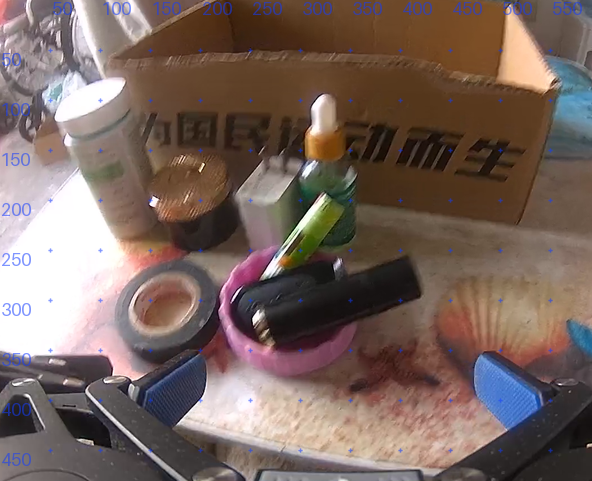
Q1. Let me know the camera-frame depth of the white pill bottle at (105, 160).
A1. 261 millimeters

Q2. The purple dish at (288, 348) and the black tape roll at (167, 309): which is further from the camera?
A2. the black tape roll

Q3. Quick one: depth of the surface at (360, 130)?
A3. 259 millimeters

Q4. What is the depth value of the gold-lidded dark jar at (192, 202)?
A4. 265 millimeters

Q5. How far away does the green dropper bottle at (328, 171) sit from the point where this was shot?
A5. 240 millimeters

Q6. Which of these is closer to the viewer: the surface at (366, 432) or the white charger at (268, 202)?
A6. the surface at (366, 432)

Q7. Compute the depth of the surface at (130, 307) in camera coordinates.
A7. 243 millimeters

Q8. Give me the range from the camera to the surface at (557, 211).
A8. 284 millimeters

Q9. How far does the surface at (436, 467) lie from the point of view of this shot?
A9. 171 millimeters

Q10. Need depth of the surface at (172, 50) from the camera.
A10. 358 millimeters

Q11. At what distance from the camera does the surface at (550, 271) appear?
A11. 244 millimeters

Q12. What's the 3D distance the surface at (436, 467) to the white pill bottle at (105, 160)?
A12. 268 millimeters

